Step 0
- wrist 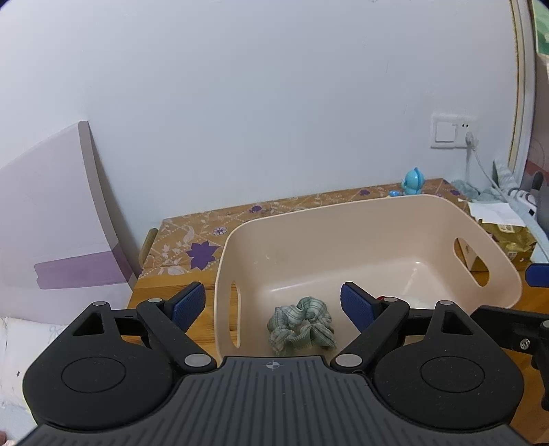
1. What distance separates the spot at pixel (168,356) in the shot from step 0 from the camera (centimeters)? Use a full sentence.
The distance from the camera to the spot at pixel (168,356) in the shot from step 0 is 6.4 cm.
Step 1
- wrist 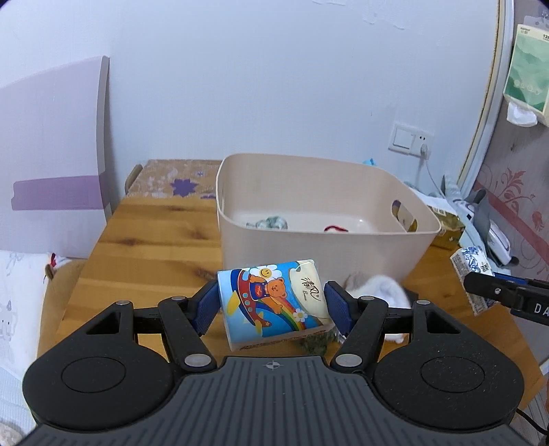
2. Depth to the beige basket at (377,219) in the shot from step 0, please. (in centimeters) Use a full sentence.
From where the picture was taken, the beige basket at (377,219) in the shot from step 0 is about 32.3 cm away.
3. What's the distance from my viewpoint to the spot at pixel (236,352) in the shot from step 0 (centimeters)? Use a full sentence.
The spot at pixel (236,352) in the shot from step 0 appears at a camera distance of 21.0 cm.
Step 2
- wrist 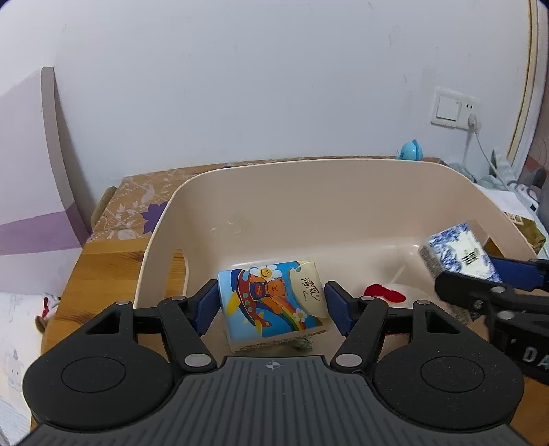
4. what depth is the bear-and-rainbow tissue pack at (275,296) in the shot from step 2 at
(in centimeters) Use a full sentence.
The bear-and-rainbow tissue pack at (275,296) in the shot from step 2 is at a depth of 13.9 cm.
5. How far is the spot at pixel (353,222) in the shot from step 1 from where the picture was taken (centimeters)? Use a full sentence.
The spot at pixel (353,222) in the shot from step 1 lies at roughly 48.3 cm from the camera.
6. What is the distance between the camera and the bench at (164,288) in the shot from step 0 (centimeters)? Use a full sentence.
Measured from the camera, the bench at (164,288) in the shot from step 0 is 39.5 cm away.
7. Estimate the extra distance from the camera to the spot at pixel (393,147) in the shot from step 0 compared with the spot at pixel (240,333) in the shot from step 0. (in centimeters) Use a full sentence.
The distance from the camera to the spot at pixel (393,147) in the shot from step 0 exceeds that to the spot at pixel (240,333) in the shot from step 0 by 28.9 cm.
